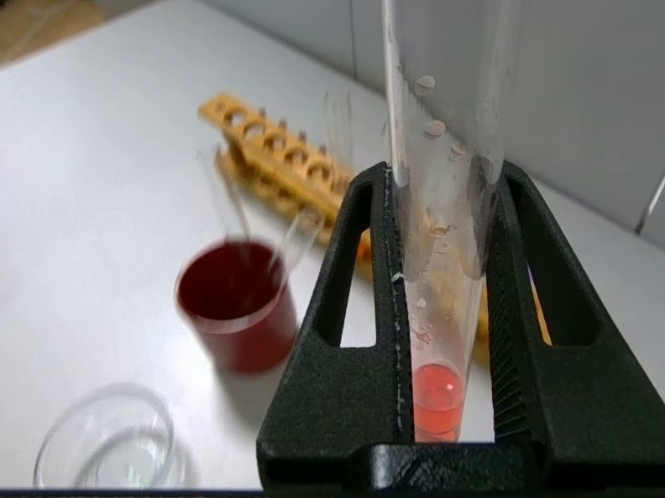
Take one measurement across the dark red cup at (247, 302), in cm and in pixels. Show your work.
Real size ≈ 7.5 cm
Endpoints: (198, 336), (284, 277)
Size in the image = √((284 - 198)² + (336 - 277)²) = 104 px
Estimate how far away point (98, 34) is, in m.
0.806
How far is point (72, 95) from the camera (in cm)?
69.9
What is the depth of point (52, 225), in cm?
54.8
